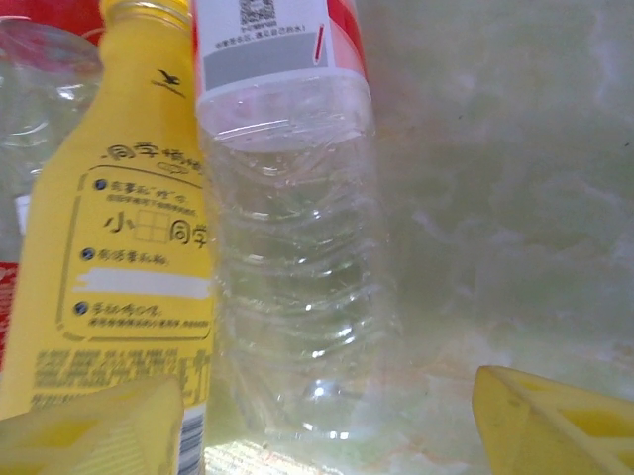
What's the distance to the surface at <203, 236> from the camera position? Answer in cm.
13.5
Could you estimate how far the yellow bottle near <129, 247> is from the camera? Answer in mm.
118
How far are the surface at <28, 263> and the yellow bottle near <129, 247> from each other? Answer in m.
0.032
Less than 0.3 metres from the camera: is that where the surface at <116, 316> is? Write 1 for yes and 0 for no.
1
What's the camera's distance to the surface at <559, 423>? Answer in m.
0.063
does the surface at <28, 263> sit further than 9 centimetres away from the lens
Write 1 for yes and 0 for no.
1
